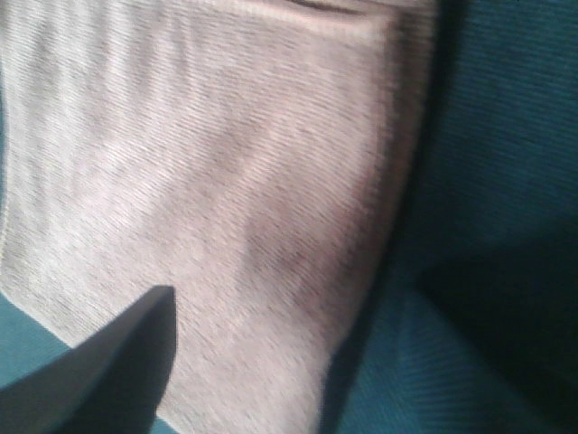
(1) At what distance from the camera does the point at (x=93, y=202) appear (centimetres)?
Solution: 16.9
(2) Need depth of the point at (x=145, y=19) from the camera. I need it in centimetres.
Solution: 13.4
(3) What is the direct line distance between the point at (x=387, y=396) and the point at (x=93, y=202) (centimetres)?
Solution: 12.2
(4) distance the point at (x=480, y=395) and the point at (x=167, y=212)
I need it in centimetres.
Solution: 10.6
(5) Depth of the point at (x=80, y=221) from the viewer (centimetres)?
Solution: 17.6
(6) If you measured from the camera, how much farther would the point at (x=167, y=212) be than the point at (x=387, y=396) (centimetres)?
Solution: 2.1
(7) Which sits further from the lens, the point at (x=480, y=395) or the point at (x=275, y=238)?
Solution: point at (x=275, y=238)
